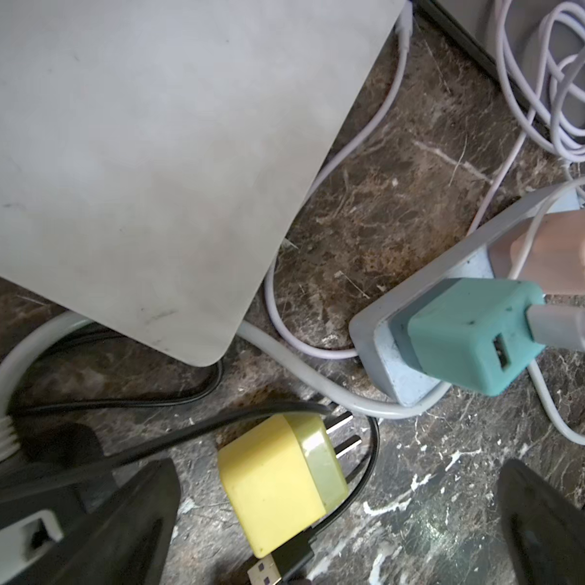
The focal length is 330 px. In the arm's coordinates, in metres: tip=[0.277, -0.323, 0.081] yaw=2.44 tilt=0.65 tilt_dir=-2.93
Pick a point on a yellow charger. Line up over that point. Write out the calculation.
Yellow charger: pixel (284, 484)
Spot straight below the gripper: (286, 423)
Offset right in the picture ≈ -0.003 m
Offset up in the picture ≈ -0.022 m
Picture right, in the arm's axes = (cos(yaw), sin(yaw)) = (cos(2.44), sin(2.44)) = (-0.764, 0.645)
Picture up, in the arm's axes = (-sin(yaw), cos(yaw)) = (-0.645, -0.764)
Move = offset right × picture right + offset up × picture up = -0.003 × (-0.764, 0.645) + (-0.022) × (-0.645, -0.764) = (0.016, 0.015) m
Target = tip + move = (0.277, -0.323) + (0.016, 0.015) = (0.293, -0.308) m
Length of the move = √(0.016² + 0.015²) = 0.022 m
Lined up already (within 0.02 m)? 0.022 ≥ 0.02, so no
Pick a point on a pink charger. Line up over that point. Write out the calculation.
Pink charger: pixel (577, 259)
Spot straight below the gripper: (286, 423)
Offset right in the picture ≈ 0.110 m
Offset up in the picture ≈ 0.064 m
Picture right, in the arm's axes = (cos(yaw), sin(yaw)) = (cos(2.44), sin(2.44)) = (-0.764, 0.645)
Picture up, in the arm's axes = (-sin(yaw), cos(yaw)) = (-0.645, -0.764)
Move = offset right × picture right + offset up × picture up = 0.110 × (-0.764, 0.645) + 0.064 × (-0.645, -0.764) = (-0.125, 0.022) m
Target = tip + move = (0.277, -0.323) + (-0.125, 0.022) = (0.152, -0.301) m
Length of the move = √((-0.125)² + 0.022²) = 0.127 m
Lined up already (within 0.02 m)? 0.127 ≥ 0.02, so no
